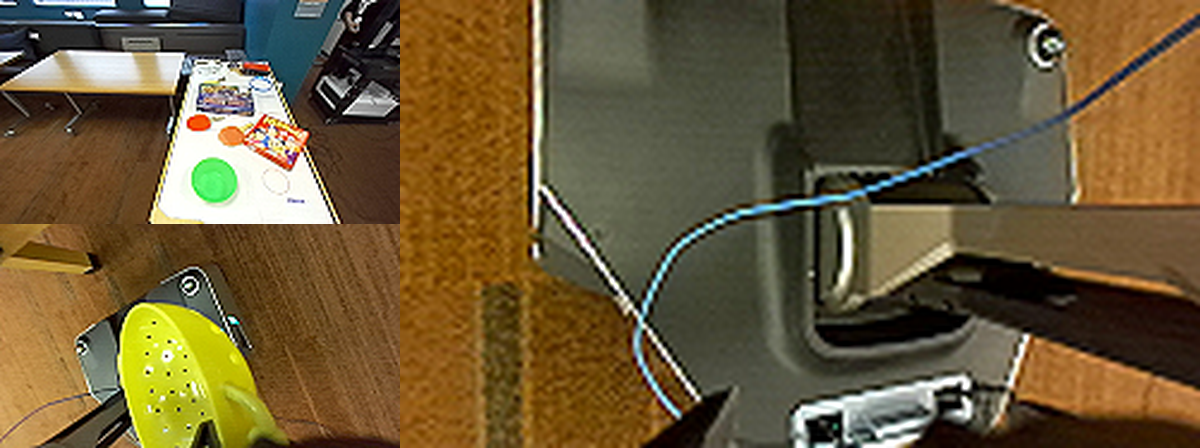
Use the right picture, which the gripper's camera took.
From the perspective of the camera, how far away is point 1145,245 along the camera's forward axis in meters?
0.185

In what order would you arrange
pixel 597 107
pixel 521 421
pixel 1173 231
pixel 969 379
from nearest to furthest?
1. pixel 1173 231
2. pixel 597 107
3. pixel 969 379
4. pixel 521 421

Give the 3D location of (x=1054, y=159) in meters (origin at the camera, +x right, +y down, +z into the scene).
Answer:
(0.346, -0.088, 0.585)

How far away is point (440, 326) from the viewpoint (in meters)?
0.586

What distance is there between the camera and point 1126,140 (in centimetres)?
109.2

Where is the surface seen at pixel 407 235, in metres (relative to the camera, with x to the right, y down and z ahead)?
(-0.518, 0.016, 0.569)

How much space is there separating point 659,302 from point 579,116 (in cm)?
17.5

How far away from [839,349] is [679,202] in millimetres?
205

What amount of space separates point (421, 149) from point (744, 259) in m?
0.496

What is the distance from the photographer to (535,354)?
0.628 m

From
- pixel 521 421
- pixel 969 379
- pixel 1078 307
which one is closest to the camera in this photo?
pixel 1078 307

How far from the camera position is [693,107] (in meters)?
0.403

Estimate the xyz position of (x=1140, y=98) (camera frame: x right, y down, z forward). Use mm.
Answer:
(872, -324, 1103)

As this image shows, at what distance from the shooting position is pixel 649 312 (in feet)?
1.240

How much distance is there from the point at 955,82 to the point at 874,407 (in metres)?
0.388

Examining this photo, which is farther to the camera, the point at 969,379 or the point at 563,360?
the point at 563,360

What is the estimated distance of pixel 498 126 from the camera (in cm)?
59.9

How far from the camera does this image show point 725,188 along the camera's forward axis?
404mm

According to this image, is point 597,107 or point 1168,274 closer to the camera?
point 1168,274

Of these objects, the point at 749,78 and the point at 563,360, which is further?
the point at 563,360

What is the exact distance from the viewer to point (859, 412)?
44.3 centimetres

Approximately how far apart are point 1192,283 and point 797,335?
0.303m

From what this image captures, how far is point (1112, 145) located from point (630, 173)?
1166 millimetres
